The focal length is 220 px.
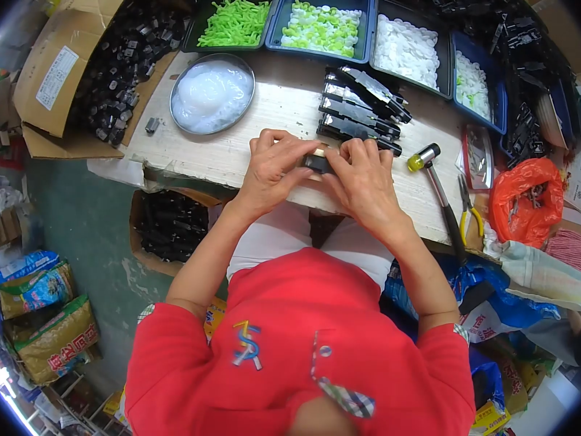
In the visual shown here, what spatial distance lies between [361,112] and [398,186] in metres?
0.130

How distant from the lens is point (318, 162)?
290 millimetres

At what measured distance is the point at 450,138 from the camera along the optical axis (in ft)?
0.997

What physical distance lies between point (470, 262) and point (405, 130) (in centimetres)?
31.0

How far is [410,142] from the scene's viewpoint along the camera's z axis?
31.0cm

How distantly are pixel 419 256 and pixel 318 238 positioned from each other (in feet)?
0.996

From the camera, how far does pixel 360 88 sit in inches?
10.49

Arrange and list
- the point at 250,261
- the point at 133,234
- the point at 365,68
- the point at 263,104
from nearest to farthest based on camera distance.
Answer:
1. the point at 365,68
2. the point at 263,104
3. the point at 250,261
4. the point at 133,234

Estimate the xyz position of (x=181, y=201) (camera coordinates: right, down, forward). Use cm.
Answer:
(-36.4, -5.5, 68.7)

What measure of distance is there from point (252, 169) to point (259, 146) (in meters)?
0.037

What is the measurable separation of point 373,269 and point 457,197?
9.45 inches

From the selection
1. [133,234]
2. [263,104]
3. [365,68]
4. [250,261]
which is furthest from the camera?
[133,234]

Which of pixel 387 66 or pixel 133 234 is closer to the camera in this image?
pixel 387 66

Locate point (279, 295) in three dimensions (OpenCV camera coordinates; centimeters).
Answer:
(-1.5, 10.5, 29.1)

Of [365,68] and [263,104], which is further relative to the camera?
[263,104]

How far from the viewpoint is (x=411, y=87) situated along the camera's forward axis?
28.6 centimetres

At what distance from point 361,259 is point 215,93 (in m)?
0.424

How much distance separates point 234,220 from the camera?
0.900 feet

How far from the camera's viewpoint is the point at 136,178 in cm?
32.9

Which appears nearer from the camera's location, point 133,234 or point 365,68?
point 365,68

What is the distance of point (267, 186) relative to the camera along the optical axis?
0.834 ft

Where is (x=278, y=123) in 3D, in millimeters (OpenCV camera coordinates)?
(-18, -142, 316)

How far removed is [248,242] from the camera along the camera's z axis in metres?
0.456
